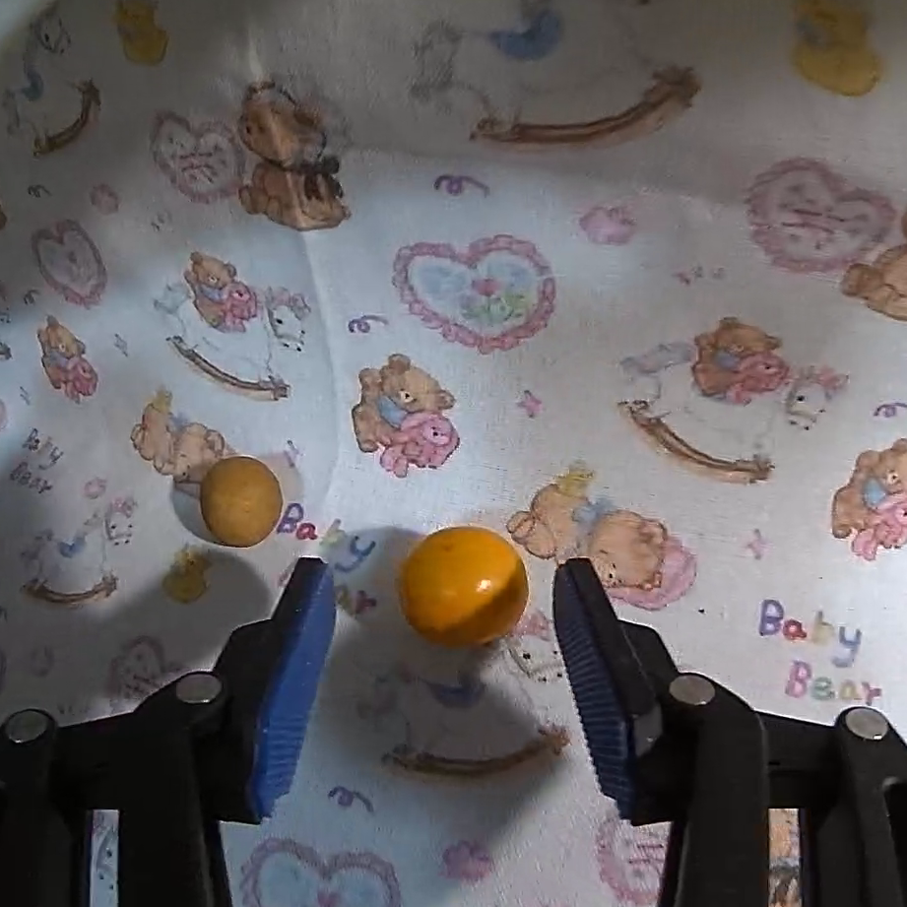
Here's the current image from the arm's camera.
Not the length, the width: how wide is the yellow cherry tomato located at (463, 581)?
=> 28 mm
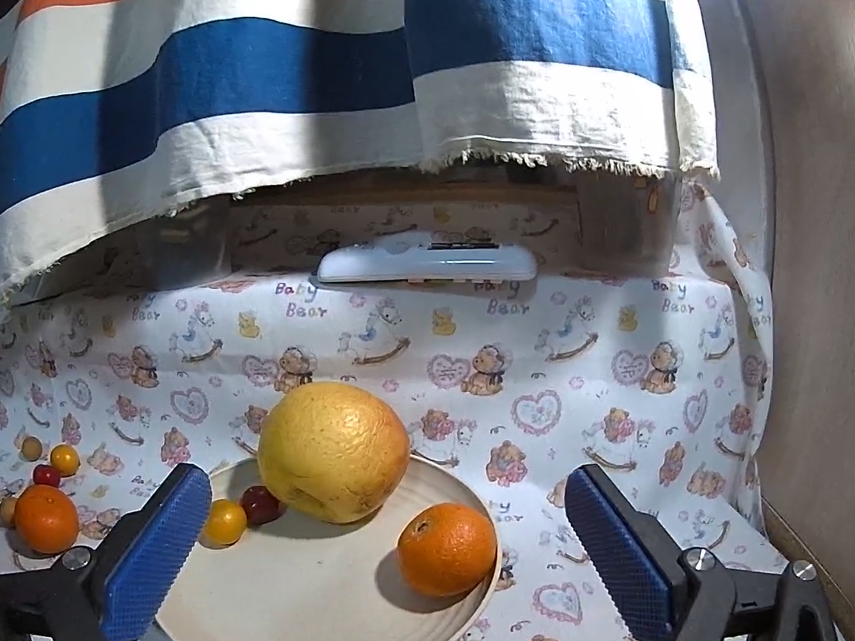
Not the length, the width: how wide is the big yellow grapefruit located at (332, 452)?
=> 86 mm
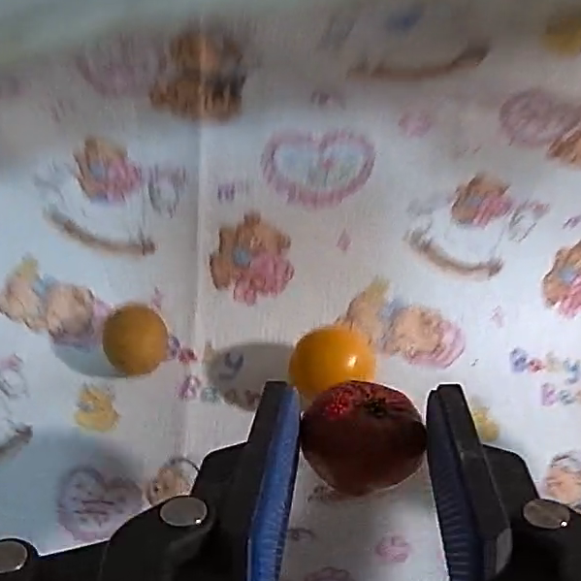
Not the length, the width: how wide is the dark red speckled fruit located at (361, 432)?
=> 25 mm
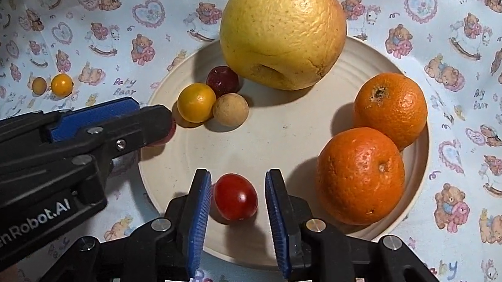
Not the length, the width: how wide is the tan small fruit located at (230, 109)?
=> 24 mm
